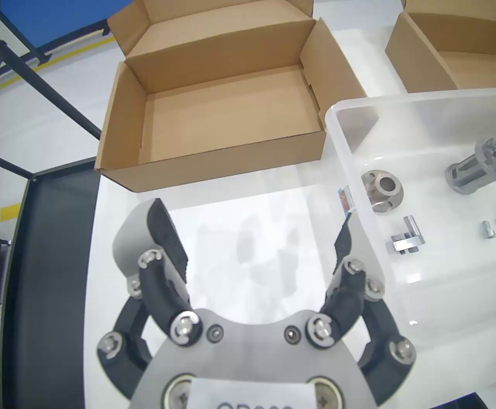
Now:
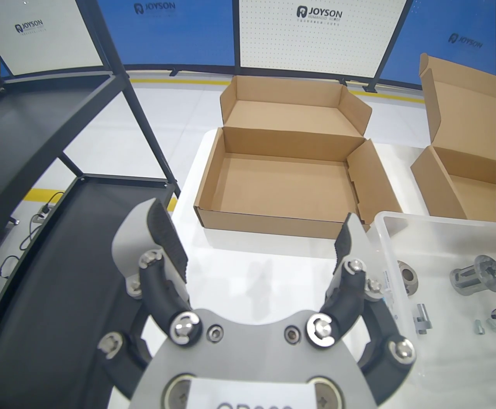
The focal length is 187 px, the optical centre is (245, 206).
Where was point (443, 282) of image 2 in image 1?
[436, 183]
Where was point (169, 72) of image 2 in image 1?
[102, 31]
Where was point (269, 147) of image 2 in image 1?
[196, 70]
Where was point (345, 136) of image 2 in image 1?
[288, 23]
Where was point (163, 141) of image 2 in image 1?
hidden
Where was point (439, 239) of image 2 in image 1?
[425, 128]
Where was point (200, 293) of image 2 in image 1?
hidden
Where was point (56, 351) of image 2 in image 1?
[58, 347]
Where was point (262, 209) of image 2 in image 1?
[202, 152]
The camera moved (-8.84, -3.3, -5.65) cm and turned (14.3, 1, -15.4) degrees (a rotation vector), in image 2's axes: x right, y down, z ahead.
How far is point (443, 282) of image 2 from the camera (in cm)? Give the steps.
In image 1: (436, 183)
Lens distortion: too large to triangulate
Depth by eye ≈ 28.0 cm
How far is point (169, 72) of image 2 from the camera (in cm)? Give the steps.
In image 1: (102, 31)
Lens distortion: too large to triangulate
Depth by eye ≈ 174.8 cm
